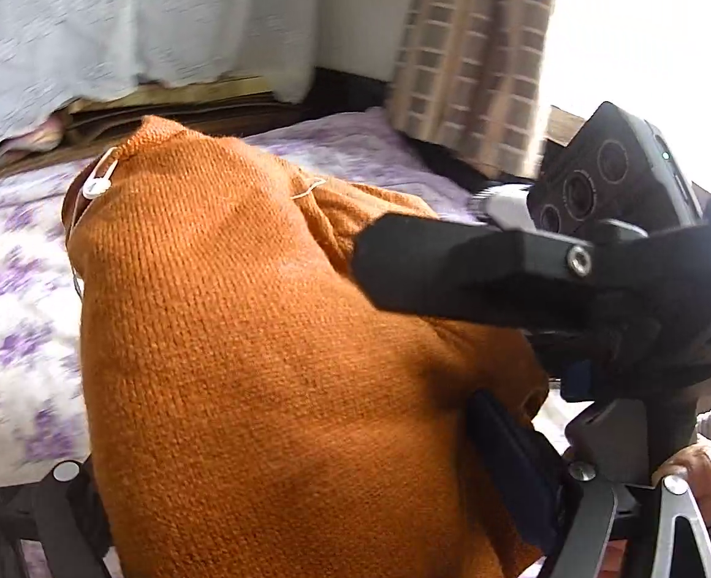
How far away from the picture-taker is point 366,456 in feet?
0.256

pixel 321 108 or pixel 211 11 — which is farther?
pixel 321 108

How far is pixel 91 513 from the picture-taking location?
2.39 inches

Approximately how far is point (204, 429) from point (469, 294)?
0.186 ft

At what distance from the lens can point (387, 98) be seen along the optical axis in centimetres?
77.2

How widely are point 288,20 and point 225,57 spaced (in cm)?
18.7

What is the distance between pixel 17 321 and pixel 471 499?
13.67 inches

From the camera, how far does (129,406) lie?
0.205 feet

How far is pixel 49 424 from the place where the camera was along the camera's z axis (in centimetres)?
17.2

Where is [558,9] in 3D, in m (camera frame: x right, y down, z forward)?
(0.345, -0.454, 0.422)

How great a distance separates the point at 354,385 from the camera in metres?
0.085

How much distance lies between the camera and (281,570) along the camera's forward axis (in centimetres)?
5.8

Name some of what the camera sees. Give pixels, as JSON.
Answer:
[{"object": "white tag pin", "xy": [97, 180]}]

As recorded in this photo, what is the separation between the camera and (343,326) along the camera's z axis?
0.091 metres

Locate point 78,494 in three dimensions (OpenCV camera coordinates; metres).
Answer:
(-0.063, 0.048, 0.060)

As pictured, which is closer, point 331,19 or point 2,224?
point 2,224

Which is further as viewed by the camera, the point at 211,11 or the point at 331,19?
the point at 331,19

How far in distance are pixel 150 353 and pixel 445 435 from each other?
7.5 centimetres
